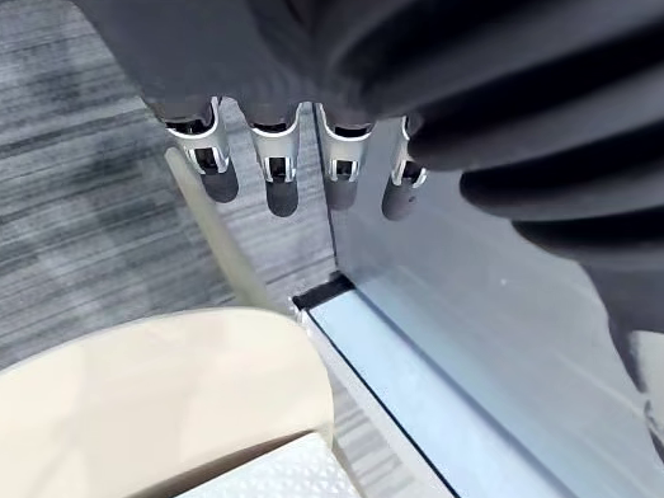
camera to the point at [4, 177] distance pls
about 552 mm

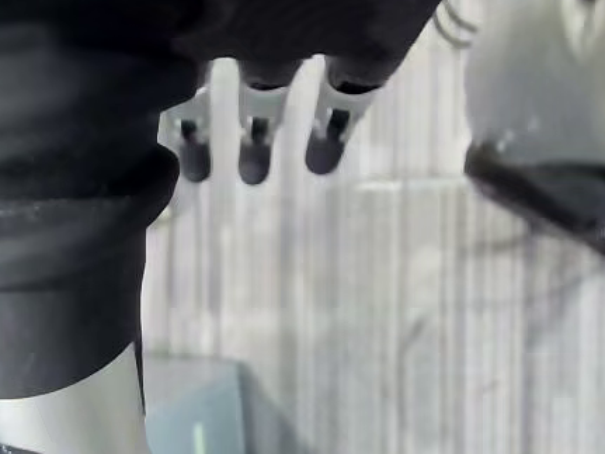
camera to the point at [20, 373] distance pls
about 60 mm

